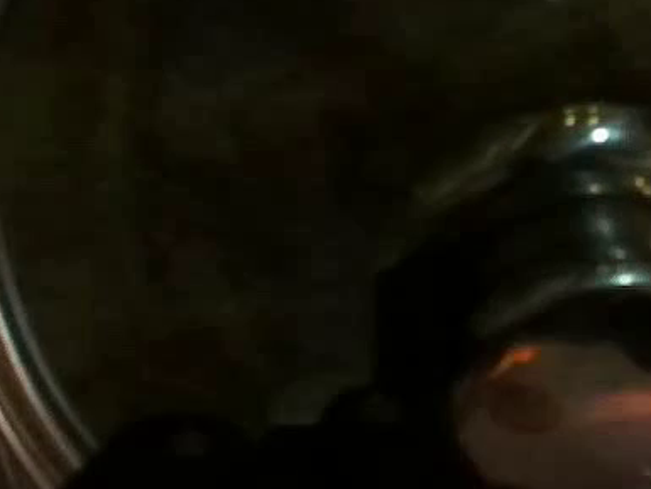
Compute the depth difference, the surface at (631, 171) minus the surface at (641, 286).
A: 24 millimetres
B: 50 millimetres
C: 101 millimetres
A: 24 millimetres
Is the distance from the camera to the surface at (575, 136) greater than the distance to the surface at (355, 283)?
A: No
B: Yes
A: No
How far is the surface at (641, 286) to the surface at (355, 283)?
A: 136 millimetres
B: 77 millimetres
B: 77 millimetres
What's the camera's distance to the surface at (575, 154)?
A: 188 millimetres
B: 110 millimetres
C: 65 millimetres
A: 188 millimetres
